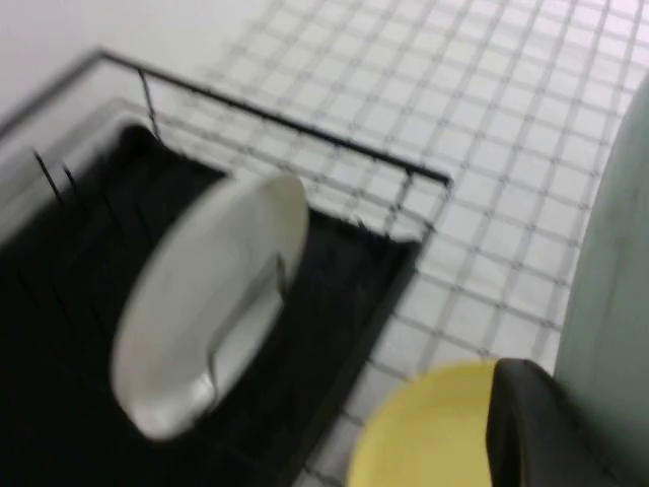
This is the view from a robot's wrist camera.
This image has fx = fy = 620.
**Depth comparison between the surface at (504, 416) and the surface at (526, 458): which is farther? Return JSON.**
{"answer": "surface at (504, 416)"}

**From where this photo was taken, how far away is the surface at (502, 377) (cm)? Roughly is fine. Return JSON.**
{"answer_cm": 11}

**Tell me how far into the scene the surface at (503, 409) sits, measured from the camera. Use cm. Roughly is fine. Return JSON.**
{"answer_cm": 11}

**Which is the more distant of the surface at (103, 376) and the surface at (499, 373)? Return JSON.**
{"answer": "surface at (103, 376)"}

**If you stretched a string from the surface at (103, 376) straight to the surface at (561, 447), how long would it be (cm)? Roughly is fine. Return JSON.**
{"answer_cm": 38}

**Give me the depth of the surface at (561, 447). Use cm. Roughly is fine. Return JSON.**
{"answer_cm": 8}

**What is the true 3D distance from the surface at (526, 458) to the surface at (502, 377) (cm)? Roughly is fine. Return JSON.**
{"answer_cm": 3}

